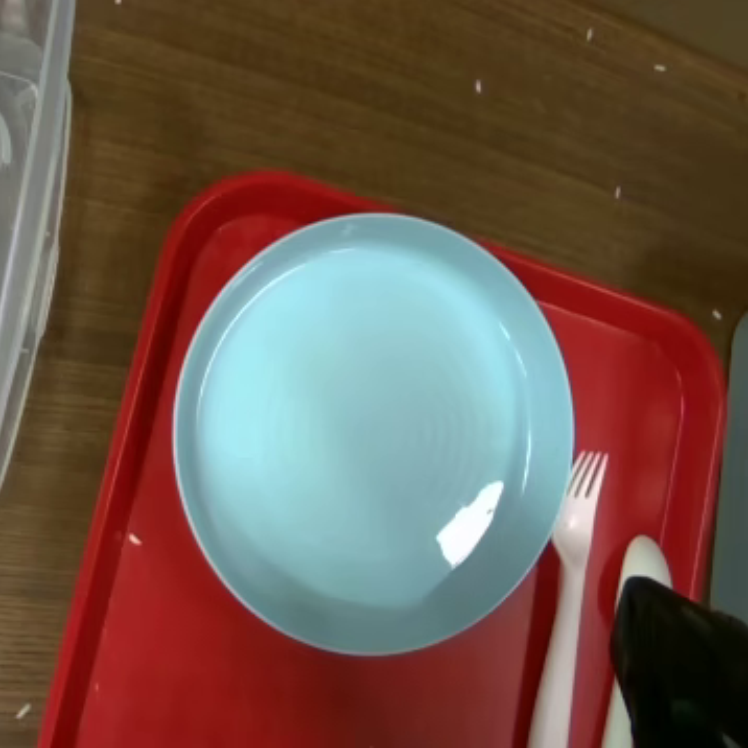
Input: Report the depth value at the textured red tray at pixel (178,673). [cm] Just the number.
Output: 27.6
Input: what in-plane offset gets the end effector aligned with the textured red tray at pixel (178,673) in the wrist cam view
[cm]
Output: left 4.5 and down 15.9
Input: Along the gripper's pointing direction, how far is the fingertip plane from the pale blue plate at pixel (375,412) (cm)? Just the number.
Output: 19.5
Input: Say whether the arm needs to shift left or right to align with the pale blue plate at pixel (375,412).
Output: right
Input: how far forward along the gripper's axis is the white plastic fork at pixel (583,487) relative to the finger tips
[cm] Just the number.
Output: 20.3
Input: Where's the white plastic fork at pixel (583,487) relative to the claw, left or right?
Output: right
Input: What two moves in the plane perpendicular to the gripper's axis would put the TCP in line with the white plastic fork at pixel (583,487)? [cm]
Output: right 14.5 and down 12.4
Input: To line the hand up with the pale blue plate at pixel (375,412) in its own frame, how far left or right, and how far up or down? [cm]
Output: right 3.8 and down 7.7
